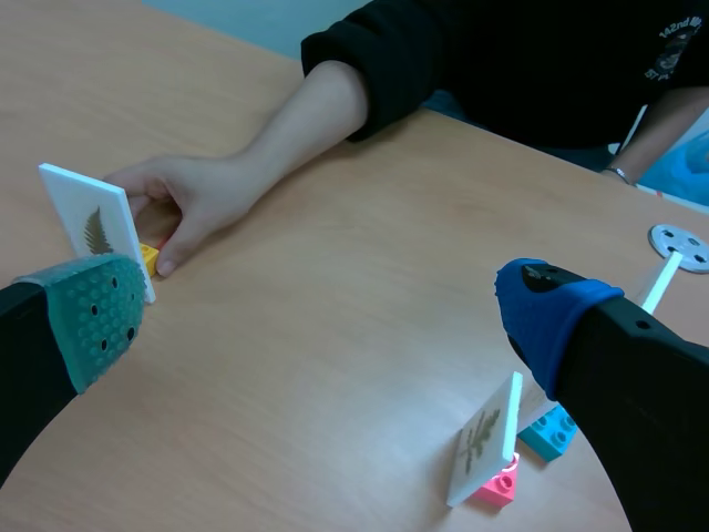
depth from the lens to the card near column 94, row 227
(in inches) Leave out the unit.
12.1

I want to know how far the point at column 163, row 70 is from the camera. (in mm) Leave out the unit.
584

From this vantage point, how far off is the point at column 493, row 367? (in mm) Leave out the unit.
363

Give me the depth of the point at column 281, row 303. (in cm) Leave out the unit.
37.4

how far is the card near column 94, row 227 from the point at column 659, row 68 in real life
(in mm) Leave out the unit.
665

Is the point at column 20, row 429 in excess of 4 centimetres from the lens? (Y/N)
Y

